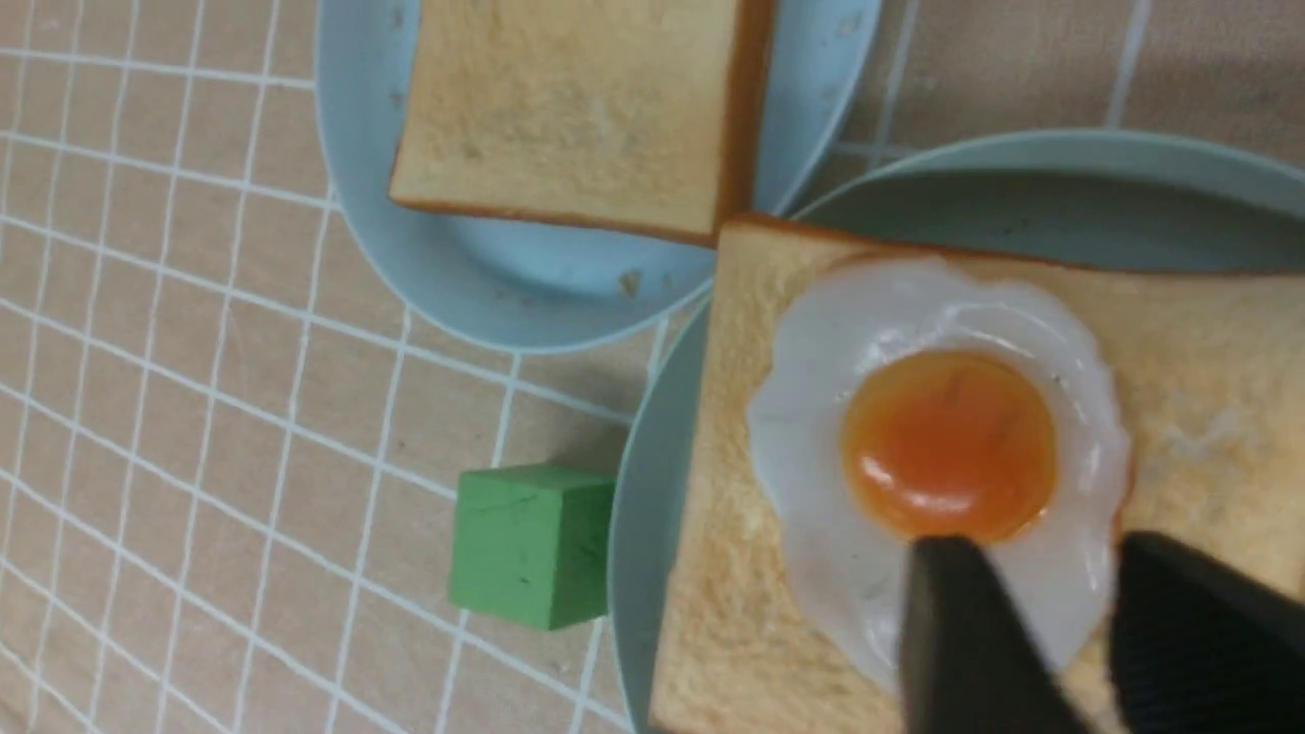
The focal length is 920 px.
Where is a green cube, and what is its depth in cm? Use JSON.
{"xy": [527, 579], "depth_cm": 22.9}
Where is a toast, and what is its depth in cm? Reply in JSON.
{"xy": [586, 100], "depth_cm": 23.8}
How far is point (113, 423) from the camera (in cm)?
39.7
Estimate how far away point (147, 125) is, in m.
0.385
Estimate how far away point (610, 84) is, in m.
0.234
